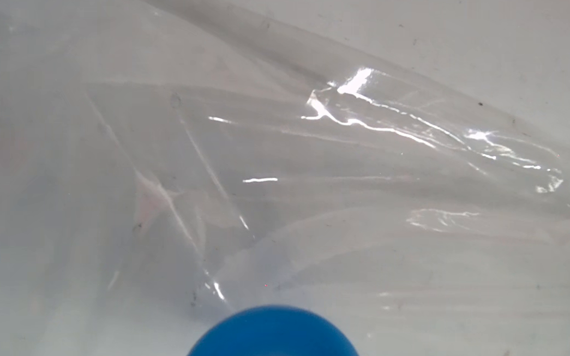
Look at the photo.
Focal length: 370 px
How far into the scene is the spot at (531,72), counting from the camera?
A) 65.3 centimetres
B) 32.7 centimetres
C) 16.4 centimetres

C

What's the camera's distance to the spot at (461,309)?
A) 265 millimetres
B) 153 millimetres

B

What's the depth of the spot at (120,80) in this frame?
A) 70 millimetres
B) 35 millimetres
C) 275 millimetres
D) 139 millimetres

D

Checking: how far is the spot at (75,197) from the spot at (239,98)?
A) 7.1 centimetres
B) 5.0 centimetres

A

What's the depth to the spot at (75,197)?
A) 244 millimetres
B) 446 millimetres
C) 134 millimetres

C

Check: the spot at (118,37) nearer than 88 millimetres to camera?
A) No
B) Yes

A

